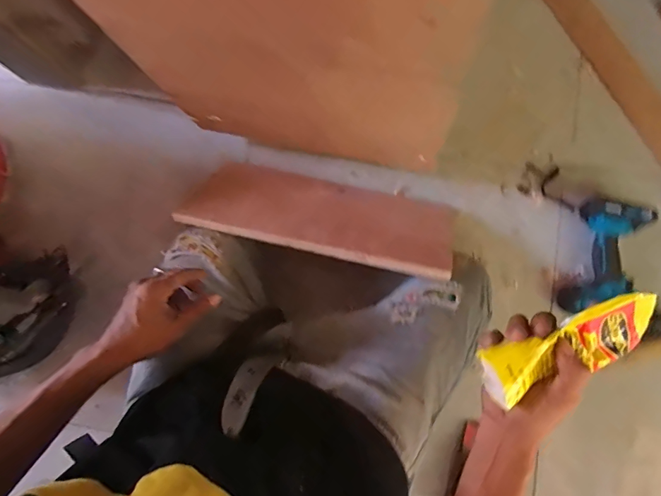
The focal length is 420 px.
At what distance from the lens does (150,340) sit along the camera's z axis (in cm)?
50.7

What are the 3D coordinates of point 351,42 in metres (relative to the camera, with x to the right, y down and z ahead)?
(0.026, -0.228, 0.467)

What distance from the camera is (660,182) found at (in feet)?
2.279

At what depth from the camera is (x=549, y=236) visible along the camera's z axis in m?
0.722

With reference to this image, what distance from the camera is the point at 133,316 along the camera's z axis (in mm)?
493

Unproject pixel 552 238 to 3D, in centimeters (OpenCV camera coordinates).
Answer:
(40.2, -1.7, 71.9)

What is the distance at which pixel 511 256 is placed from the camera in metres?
0.726

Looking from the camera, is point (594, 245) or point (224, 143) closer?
point (594, 245)

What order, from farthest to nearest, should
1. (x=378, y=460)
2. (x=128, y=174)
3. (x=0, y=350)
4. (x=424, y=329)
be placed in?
(x=128, y=174) > (x=0, y=350) > (x=424, y=329) > (x=378, y=460)

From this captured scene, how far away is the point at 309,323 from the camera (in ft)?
1.873

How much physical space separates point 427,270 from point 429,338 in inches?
4.38

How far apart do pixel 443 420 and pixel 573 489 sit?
0.773ft

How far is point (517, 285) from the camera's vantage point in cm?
70.7

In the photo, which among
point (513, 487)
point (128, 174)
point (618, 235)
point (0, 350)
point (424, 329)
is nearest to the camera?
point (513, 487)

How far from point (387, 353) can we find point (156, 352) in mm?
272

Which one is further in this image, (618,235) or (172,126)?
(172,126)

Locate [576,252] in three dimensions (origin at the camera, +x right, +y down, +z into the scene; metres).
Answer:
(0.434, 0.008, 0.697)

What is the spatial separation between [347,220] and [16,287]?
0.524m

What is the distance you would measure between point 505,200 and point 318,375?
48.3cm

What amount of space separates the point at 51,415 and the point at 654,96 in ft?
3.252

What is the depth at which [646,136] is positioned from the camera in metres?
0.716

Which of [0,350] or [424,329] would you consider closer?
[424,329]

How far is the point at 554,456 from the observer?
67.3 cm
